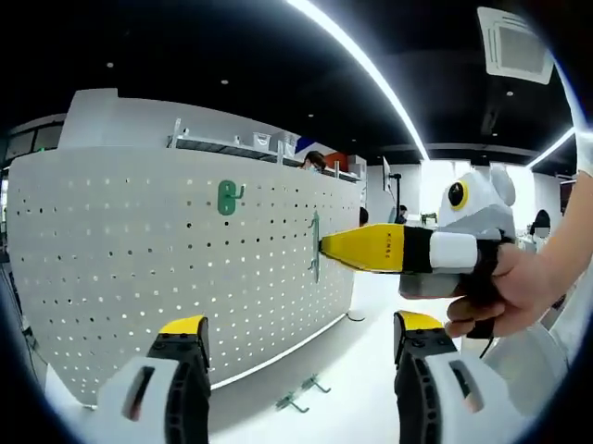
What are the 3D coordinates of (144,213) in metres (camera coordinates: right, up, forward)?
(-0.169, 0.014, 0.164)

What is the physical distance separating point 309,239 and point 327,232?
0.059m

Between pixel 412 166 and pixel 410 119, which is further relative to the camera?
pixel 412 166

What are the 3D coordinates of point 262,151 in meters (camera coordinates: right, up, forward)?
(-0.511, 1.036, 2.531)

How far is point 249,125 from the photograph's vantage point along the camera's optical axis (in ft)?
9.522

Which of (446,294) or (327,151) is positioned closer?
(446,294)

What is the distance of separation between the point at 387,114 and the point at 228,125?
2.754 metres

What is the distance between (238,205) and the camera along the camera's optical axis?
25.4 centimetres

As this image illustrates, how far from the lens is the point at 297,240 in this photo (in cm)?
34.5

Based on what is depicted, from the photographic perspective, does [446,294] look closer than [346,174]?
Yes

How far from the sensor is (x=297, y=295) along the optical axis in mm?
361

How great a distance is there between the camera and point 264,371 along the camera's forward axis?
29.5 cm

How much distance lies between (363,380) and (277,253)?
0.291m

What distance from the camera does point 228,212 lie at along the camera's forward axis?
0.244 meters

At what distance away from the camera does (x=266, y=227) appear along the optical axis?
0.959 ft

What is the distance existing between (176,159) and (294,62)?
95.20 inches

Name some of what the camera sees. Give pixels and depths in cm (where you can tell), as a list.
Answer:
- desk (352,388): 24.7 cm
- green hook (227,196): 24.1 cm
- white pegboard (120,267)

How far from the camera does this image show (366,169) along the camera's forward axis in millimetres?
4971
